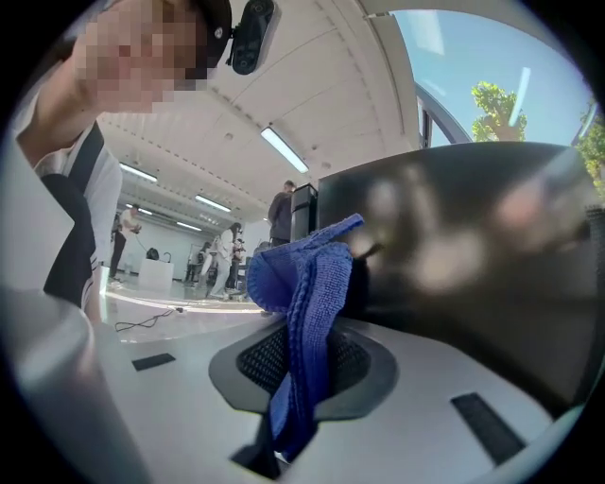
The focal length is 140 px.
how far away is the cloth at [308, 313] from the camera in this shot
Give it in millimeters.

72 millimeters

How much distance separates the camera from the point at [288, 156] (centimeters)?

243.2 centimeters

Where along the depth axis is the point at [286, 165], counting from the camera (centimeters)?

309.4 centimeters

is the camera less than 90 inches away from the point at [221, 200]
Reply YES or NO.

NO

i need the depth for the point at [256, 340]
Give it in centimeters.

6.4 centimeters

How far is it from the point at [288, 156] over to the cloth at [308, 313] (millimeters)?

2892 millimeters

